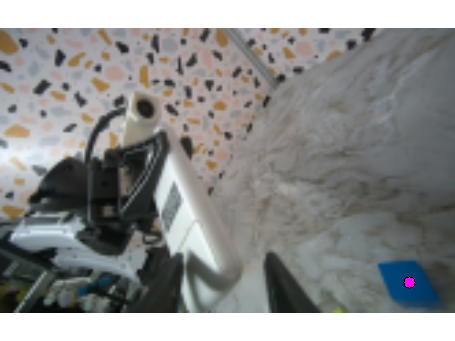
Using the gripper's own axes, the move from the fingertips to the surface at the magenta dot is 17.2 centimeters right, 6.6 centimeters down and 2.4 centimeters forward.
